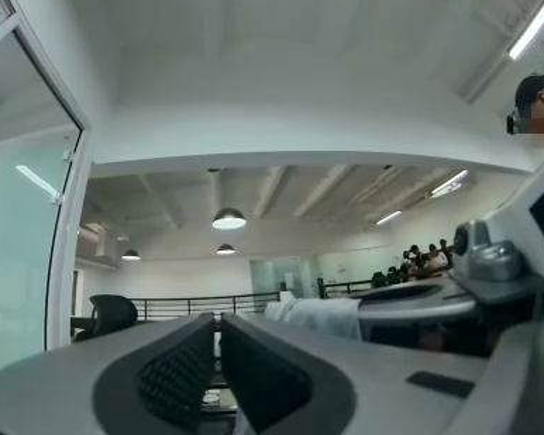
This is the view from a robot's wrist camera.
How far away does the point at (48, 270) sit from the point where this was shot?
77.1 centimeters

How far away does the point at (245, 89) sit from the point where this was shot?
181.3 centimeters

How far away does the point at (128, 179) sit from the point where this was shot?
360.7 centimeters

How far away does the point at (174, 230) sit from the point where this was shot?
607.7 centimeters

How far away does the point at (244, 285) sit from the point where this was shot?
617.6 centimeters

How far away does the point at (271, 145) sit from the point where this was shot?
160.9 centimeters

